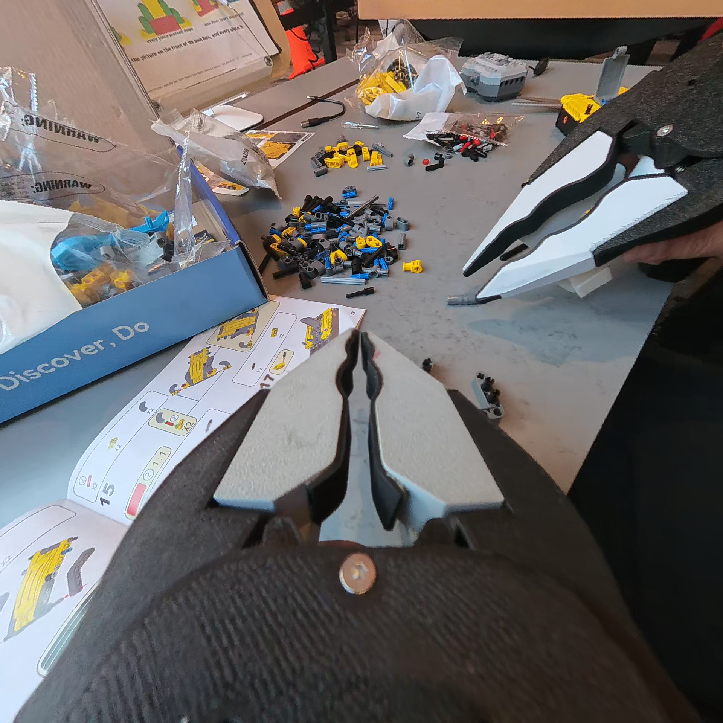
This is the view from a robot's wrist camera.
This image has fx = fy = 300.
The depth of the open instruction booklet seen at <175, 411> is 7.7 in.
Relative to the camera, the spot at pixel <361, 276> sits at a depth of 10.1 in.
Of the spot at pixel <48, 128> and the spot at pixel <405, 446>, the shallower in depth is the spot at pixel <405, 446>.
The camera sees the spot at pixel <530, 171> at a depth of 13.0 in.
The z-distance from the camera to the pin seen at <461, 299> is 8.9 in.
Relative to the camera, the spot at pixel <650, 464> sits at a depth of 9.3 in.
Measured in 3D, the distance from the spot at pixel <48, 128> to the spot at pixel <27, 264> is 3.5 in.
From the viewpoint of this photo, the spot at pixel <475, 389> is 7.5 in away.
